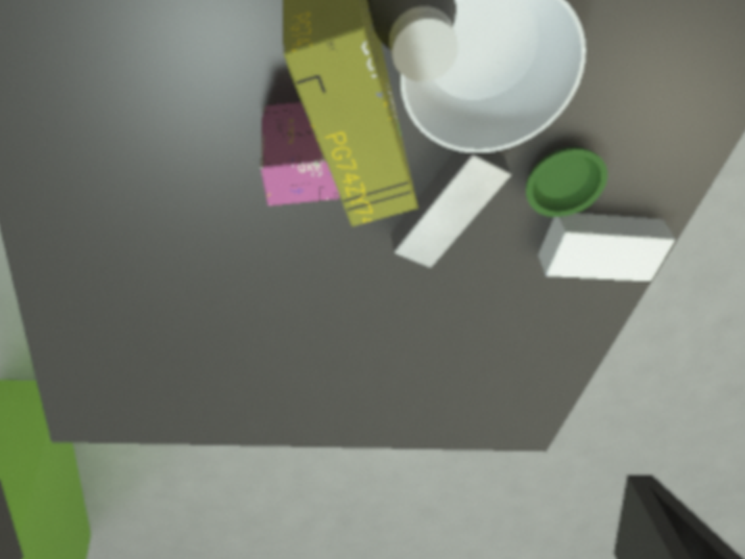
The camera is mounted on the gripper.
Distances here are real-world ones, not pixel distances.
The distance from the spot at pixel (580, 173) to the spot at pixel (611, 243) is 6 cm.
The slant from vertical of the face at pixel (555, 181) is 90°.
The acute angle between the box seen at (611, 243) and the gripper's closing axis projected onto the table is 10°.
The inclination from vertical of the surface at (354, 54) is 90°.
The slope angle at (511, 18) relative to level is 0°.
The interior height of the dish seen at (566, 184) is 1 cm.
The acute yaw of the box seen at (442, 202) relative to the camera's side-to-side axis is 58°.
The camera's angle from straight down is 44°.
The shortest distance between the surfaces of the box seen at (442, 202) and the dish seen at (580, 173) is 2 cm.
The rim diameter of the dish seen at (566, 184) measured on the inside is 5 cm.
